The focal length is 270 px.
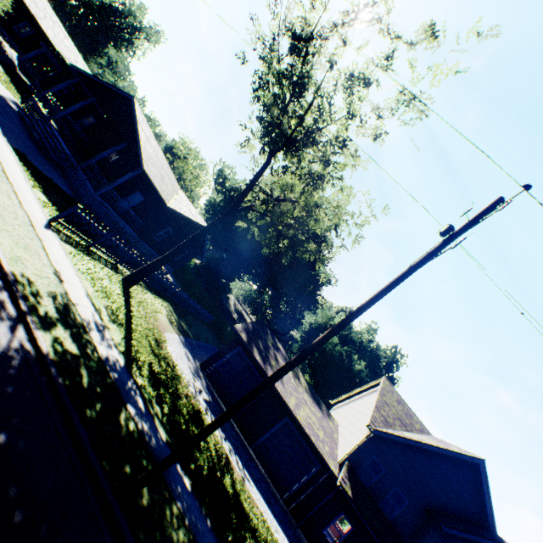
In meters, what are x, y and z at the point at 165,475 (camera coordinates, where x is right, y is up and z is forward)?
(-2.80, -5.37, 7.15)

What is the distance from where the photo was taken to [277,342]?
23.5m

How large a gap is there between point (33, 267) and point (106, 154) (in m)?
13.7

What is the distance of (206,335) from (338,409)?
51.7ft

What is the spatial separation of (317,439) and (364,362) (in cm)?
3959

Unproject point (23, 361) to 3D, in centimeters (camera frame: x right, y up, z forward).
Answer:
(-500, -180, 547)

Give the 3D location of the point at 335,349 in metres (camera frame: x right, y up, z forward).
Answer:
(11.59, -14.05, 49.12)

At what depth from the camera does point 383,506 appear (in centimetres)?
2448

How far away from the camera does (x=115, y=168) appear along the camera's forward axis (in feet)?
77.6

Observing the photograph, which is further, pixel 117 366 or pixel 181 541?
pixel 117 366

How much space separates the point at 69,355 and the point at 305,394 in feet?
57.3

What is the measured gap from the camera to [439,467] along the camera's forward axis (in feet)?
55.6

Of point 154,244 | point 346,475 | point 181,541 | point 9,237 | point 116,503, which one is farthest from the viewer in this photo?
point 154,244

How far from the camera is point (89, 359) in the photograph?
734 centimetres

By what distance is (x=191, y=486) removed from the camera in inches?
313

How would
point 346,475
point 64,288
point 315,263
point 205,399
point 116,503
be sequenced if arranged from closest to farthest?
point 116,503
point 64,288
point 205,399
point 346,475
point 315,263

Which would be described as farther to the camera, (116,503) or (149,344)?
(149,344)

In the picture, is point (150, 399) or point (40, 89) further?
point (40, 89)

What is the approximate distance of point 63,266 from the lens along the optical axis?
30.7 ft

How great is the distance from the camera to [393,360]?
186ft

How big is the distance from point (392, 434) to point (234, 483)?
10.9m

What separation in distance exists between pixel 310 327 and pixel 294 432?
4044 cm

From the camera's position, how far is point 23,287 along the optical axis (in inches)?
265
